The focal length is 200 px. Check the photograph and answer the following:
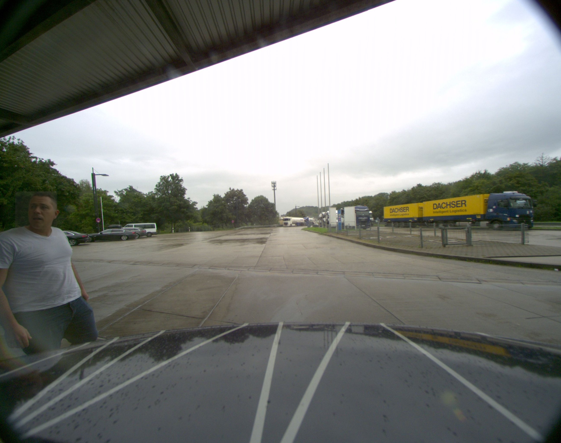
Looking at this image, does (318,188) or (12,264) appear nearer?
(12,264)

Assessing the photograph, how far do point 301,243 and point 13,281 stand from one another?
536 inches

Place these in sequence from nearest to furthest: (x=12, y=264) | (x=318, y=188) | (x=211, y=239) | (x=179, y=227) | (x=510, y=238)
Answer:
(x=12, y=264) → (x=510, y=238) → (x=211, y=239) → (x=318, y=188) → (x=179, y=227)

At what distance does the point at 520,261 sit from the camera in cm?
630

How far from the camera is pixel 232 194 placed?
5820cm

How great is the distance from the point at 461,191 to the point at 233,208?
59.1 meters

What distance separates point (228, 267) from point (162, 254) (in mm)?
6267

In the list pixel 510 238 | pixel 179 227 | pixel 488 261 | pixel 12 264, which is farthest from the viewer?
pixel 179 227

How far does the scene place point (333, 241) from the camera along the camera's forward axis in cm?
1529

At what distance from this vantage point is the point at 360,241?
13.4 m

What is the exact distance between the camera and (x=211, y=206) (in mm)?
54971

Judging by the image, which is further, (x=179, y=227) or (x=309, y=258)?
(x=179, y=227)

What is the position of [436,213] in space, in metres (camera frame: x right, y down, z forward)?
(21.51, -1.47, 27.34)

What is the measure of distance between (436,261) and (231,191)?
186ft

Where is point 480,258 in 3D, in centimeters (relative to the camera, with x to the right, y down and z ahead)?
(715, 124, 709)

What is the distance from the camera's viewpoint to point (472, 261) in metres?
6.71

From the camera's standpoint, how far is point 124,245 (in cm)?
1687

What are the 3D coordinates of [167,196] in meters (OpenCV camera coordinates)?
(-23.55, -5.64, 40.74)

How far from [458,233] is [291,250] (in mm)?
7847

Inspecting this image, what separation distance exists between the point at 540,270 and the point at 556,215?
4434cm

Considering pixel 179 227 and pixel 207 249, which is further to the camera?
pixel 179 227

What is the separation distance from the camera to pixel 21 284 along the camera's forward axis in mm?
1349

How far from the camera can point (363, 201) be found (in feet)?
253
